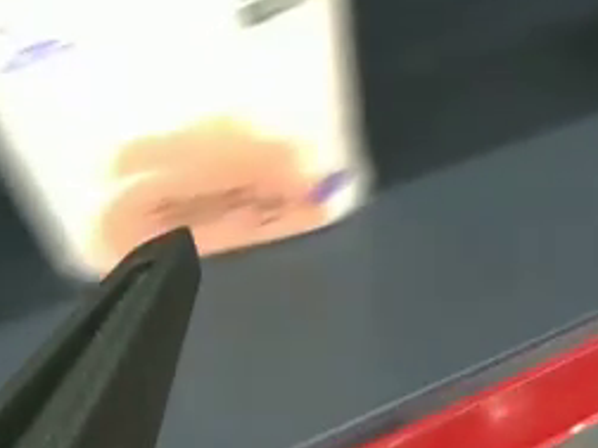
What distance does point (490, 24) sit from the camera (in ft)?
1.90

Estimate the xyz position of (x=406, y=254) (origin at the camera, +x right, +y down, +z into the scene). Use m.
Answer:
(0.055, 0.016, 0.390)

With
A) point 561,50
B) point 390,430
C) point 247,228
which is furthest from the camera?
point 561,50

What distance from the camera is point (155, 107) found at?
35.1 cm

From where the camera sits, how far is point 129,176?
1.217 ft

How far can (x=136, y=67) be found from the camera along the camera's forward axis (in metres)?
0.34

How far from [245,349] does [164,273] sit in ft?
0.79

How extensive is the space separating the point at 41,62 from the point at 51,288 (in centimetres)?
12.7

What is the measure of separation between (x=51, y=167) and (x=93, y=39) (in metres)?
0.07

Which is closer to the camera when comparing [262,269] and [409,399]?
[409,399]

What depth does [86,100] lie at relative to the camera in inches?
13.65

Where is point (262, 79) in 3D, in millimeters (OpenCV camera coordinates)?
(-14, -62, 351)

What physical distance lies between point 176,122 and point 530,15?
33.8 cm

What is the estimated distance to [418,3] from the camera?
572 millimetres

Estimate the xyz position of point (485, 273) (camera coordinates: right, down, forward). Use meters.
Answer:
(0.090, 0.024, 0.369)

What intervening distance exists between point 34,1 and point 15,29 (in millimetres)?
14

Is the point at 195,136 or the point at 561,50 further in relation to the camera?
the point at 561,50

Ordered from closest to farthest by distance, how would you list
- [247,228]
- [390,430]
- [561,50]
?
[390,430], [247,228], [561,50]

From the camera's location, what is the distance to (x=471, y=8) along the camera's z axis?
0.59 m

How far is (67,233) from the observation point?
15.44 inches

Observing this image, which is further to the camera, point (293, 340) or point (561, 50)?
point (561, 50)

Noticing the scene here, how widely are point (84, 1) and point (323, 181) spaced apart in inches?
5.16

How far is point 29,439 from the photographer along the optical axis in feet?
0.29
